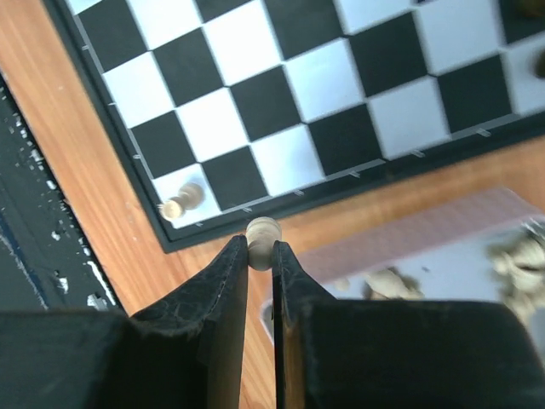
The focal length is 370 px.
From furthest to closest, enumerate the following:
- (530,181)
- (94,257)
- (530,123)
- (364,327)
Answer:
(94,257)
(530,181)
(530,123)
(364,327)

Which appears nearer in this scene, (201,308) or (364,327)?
(364,327)

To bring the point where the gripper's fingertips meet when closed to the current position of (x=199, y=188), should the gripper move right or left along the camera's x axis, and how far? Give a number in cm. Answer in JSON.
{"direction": "left", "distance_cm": 4.2}

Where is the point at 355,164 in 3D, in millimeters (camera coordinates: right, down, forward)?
(49, -24, 215)

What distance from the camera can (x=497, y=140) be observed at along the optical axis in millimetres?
198

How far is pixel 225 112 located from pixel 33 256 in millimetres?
215

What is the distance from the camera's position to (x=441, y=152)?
205 millimetres

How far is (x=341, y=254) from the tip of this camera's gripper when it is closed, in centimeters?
9.6

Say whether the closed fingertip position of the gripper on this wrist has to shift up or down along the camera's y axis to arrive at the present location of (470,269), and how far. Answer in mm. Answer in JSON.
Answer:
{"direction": "down", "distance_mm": 26}

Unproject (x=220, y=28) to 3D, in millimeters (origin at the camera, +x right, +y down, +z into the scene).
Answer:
(-29, -98, 203)

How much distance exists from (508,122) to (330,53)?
10.3 cm

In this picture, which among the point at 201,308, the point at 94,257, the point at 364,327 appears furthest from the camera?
the point at 94,257

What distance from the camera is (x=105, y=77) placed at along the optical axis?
224mm

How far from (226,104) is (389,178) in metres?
0.105

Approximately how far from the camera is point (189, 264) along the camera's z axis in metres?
0.281

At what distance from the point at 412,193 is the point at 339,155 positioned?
59 millimetres

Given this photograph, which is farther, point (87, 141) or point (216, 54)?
point (87, 141)

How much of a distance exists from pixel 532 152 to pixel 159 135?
0.227 m

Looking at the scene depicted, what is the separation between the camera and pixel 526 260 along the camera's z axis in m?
0.220

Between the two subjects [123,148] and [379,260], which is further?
[123,148]

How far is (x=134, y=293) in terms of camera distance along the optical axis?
0.978 ft

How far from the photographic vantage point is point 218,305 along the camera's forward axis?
0.081 meters

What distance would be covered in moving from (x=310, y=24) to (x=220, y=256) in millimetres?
141

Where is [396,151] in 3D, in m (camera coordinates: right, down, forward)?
(0.071, -0.031, 0.209)

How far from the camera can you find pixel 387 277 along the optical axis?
0.239 meters

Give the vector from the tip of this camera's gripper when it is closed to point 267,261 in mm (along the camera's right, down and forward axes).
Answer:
(3, 8, 12)

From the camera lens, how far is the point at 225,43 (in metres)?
0.205
